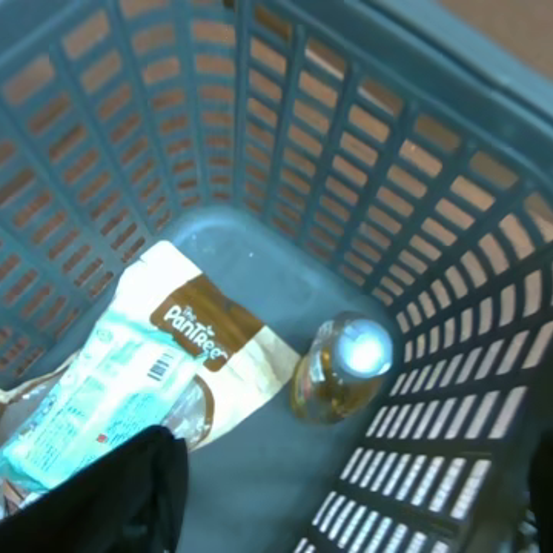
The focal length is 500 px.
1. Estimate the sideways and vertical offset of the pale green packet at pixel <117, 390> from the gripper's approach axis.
15.2 cm left, 14.2 cm down.
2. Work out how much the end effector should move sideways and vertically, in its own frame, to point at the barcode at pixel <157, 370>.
12.9 cm left, 13.7 cm down.
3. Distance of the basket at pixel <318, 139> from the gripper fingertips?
25.2 cm.
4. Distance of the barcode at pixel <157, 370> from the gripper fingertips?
28.2 cm.
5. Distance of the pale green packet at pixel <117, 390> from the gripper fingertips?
28.4 cm.
